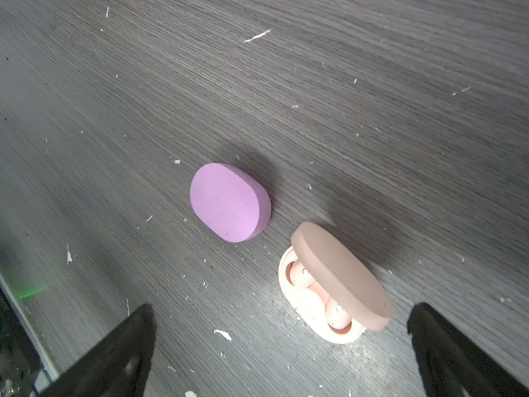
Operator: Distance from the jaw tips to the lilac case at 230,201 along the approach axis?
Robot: about 8.2 cm
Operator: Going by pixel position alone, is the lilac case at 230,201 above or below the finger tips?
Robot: above
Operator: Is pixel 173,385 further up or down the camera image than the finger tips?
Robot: down
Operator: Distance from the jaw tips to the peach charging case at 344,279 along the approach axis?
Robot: about 2.1 cm
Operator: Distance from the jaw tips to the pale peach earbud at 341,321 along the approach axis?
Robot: about 3.2 cm
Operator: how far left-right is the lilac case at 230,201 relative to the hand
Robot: left 3.4 cm
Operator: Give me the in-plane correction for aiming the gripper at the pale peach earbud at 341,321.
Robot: right 3.3 cm, then down 5.0 cm
